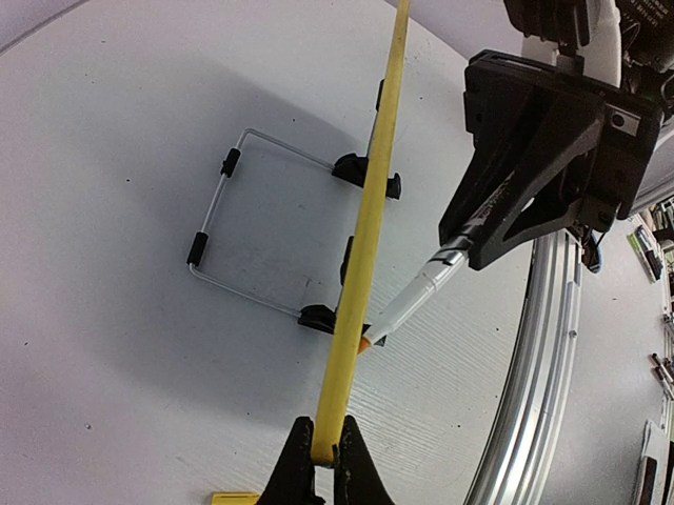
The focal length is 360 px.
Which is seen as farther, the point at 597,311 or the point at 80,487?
the point at 597,311

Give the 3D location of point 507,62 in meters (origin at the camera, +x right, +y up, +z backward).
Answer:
(0.089, 0.092, -0.148)

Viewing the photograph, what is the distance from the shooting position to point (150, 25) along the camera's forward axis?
354 millimetres

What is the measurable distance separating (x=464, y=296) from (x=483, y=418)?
13.6cm

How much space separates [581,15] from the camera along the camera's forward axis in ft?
0.28

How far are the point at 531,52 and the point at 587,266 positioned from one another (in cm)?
48.9

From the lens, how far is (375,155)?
0.10 m

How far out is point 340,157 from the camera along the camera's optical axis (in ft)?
1.23

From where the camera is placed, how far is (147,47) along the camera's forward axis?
1.117 ft

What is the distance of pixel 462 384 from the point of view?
0.33m

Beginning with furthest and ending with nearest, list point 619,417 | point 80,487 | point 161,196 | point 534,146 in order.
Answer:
point 619,417 → point 161,196 → point 80,487 → point 534,146

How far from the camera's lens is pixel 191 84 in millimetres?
342

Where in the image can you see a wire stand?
(198,248)

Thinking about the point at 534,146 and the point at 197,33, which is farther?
the point at 197,33

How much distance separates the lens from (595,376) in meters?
0.41

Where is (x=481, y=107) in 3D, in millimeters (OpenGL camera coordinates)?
(79, 71, -164)

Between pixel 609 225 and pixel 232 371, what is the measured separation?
26.5 centimetres

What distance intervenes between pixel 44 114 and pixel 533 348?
0.60 metres
